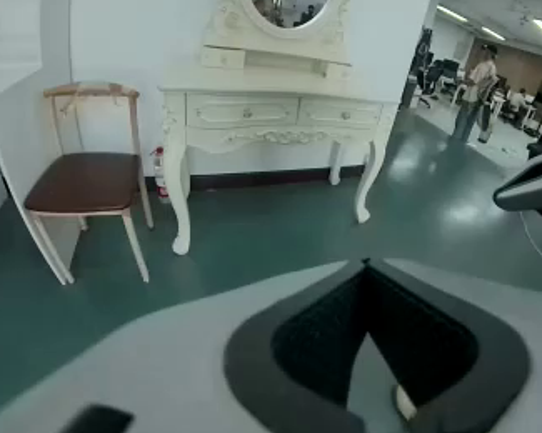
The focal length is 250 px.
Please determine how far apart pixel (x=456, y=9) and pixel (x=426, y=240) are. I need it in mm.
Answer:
4859 mm
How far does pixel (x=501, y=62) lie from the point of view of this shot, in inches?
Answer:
128.2 in
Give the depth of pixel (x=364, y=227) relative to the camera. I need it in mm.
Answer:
1426 mm
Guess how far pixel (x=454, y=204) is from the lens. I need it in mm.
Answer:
1645 mm
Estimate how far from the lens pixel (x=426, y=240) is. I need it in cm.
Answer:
135.8 cm
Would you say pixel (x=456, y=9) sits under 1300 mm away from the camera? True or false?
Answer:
false
